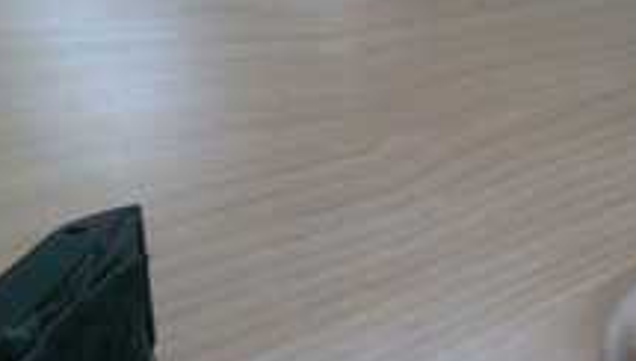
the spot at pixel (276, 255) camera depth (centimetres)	18
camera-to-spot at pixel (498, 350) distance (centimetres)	16
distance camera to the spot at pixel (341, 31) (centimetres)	27
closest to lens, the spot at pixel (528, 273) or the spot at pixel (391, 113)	spot at pixel (528, 273)
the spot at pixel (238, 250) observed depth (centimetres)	17
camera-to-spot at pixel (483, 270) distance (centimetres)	19
